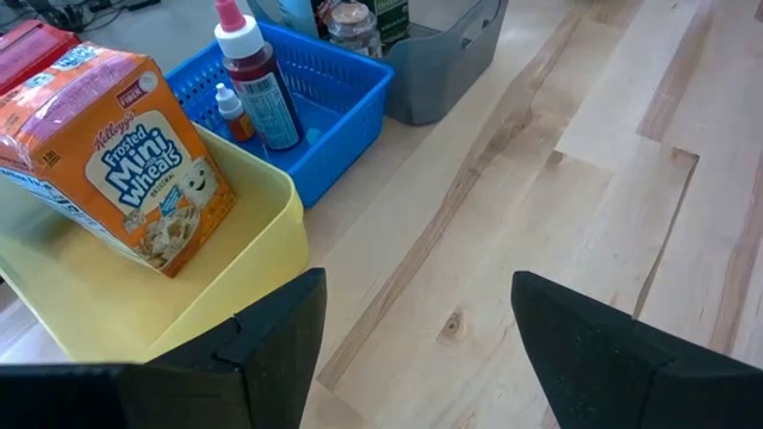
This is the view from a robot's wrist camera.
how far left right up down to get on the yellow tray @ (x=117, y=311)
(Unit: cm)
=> The sideways and vertical offset from the gripper's axis to the yellow tray is 18.3 centimeters to the left and 8.6 centimeters down.
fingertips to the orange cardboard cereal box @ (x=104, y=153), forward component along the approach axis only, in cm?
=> The forward offset of the orange cardboard cereal box from the gripper's fingertips along the gripper's axis is 8.6 centimeters.
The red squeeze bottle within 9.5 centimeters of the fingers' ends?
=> no
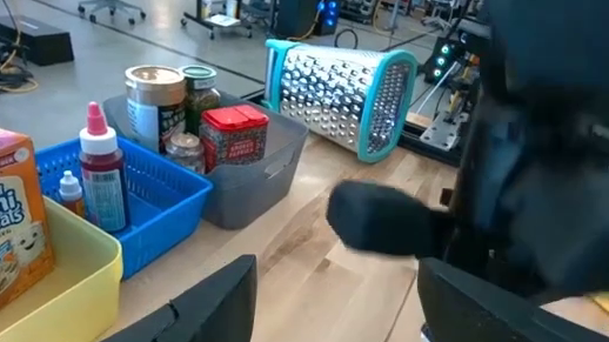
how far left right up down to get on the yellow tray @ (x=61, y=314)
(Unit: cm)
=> The sideways and vertical offset from the gripper's axis to the yellow tray @ (x=61, y=314) is 15.5 centimeters to the left and 8.2 centimeters down.
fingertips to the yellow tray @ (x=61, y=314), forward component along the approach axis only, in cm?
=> The forward offset of the yellow tray @ (x=61, y=314) from the gripper's fingertips along the gripper's axis is 9.2 centimeters.
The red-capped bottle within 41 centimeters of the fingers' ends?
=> yes
